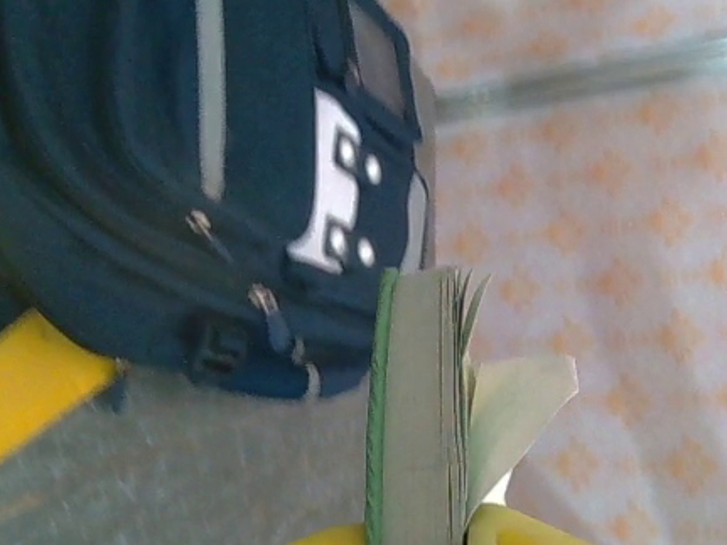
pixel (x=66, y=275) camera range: 27 cm
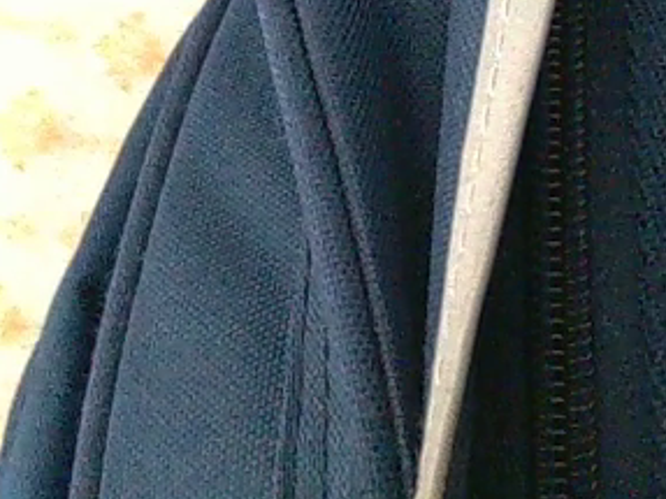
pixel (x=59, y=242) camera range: 69 cm
